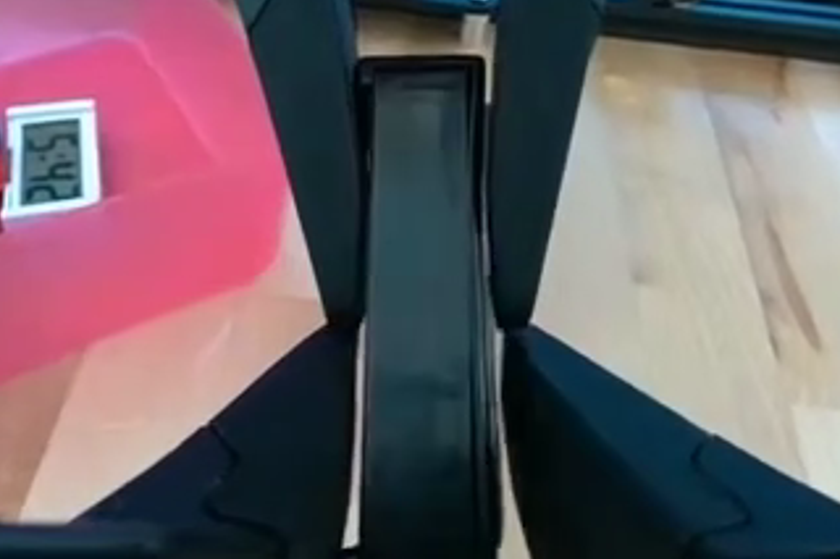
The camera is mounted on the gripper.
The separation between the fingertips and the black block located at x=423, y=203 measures 0.9 in.
